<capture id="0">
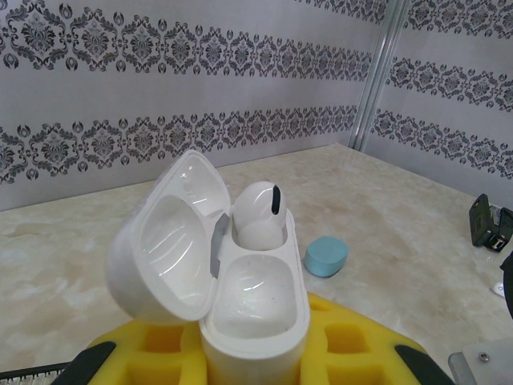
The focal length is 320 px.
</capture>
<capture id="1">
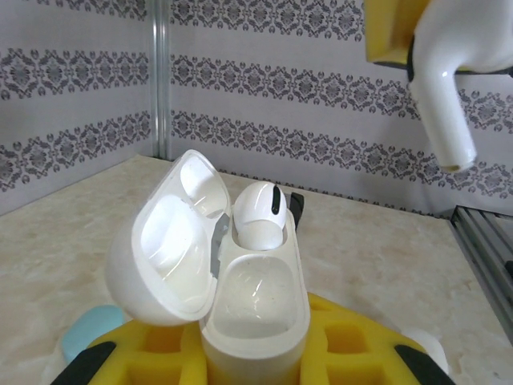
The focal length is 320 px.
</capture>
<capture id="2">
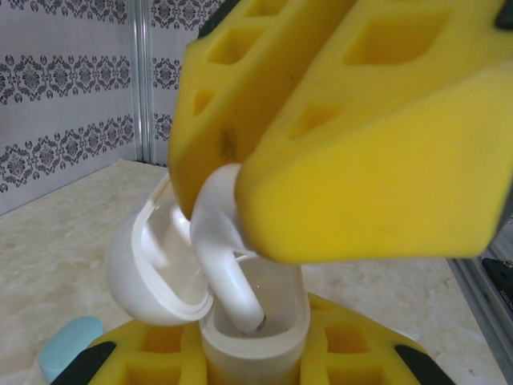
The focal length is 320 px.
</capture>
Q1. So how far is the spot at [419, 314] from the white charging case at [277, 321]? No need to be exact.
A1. 41cm

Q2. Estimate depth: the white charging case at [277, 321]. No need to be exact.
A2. 6cm

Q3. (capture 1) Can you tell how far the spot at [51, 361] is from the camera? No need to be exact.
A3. 28cm

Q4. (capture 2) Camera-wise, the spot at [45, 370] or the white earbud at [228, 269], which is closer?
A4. The white earbud at [228, 269]

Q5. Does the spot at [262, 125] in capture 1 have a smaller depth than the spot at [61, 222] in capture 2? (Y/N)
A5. N

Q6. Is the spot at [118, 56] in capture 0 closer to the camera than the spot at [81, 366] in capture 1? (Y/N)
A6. N

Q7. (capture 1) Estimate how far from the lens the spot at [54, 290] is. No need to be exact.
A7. 36cm

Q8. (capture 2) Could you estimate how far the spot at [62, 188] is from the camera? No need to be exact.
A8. 61cm

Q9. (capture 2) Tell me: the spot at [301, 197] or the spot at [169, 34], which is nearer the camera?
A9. The spot at [301, 197]

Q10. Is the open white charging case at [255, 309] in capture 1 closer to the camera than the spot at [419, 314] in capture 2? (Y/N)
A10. Y

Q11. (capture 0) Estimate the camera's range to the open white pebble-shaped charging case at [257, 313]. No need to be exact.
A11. 6cm

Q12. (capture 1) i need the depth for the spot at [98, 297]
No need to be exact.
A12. 35cm

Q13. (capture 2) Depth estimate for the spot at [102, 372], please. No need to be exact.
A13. 5cm

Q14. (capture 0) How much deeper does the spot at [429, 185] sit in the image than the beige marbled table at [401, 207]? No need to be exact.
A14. 12cm

